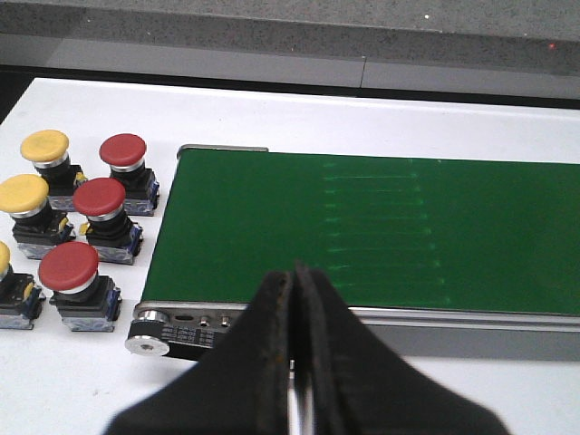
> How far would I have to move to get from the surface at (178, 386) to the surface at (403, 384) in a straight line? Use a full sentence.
A straight line from the surface at (178, 386) to the surface at (403, 384) would be 3.2 cm long.
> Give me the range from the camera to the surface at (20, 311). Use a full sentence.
From the viewpoint of this photo, the surface at (20, 311) is 32.5 cm away.
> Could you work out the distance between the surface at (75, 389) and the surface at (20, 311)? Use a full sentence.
Measured in 3D, the distance from the surface at (75, 389) to the surface at (20, 311) is 6.9 cm.
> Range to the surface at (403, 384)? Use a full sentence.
Seen from the camera, the surface at (403, 384) lies at a depth of 6.4 cm.
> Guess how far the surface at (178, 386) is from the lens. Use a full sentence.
The estimated depth of the surface at (178, 386) from the camera is 6.4 cm.
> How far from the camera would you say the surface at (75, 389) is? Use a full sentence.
The surface at (75, 389) appears at a camera distance of 31.7 cm.
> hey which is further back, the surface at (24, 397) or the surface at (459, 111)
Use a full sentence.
Between the surface at (24, 397) and the surface at (459, 111), the one lying at greater depth is the surface at (459, 111).
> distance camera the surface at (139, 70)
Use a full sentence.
From the viewpoint of this photo, the surface at (139, 70) is 56.1 cm away.
